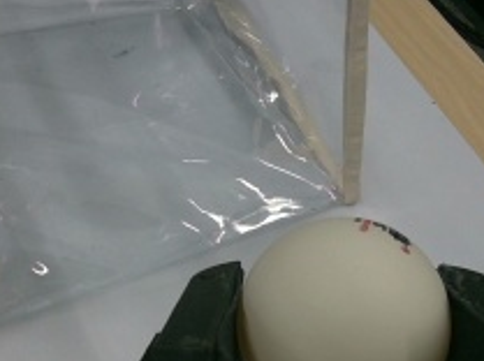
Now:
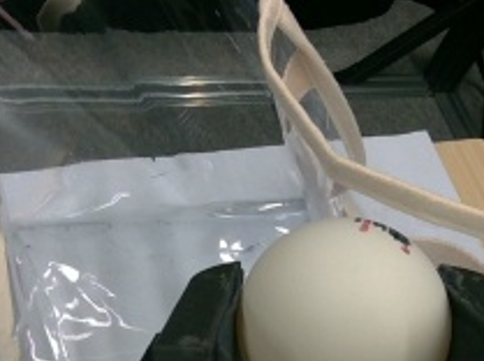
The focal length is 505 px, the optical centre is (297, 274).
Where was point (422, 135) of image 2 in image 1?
out of view
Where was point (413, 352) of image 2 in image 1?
moved
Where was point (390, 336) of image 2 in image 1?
moved
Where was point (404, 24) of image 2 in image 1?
out of view
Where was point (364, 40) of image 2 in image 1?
out of view
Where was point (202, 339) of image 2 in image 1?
on the gripper
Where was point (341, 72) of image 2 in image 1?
out of view
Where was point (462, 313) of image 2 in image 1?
on the gripper
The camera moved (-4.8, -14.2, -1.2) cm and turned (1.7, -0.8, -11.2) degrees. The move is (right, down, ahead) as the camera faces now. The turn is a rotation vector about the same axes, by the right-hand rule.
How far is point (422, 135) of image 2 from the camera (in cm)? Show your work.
Match in image 1: out of view, so can't triangulate
Depth ~ 45.4 cm
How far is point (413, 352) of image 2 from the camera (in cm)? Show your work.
Match in image 1: it moved, so can't triangulate
Depth ~ 8.1 cm
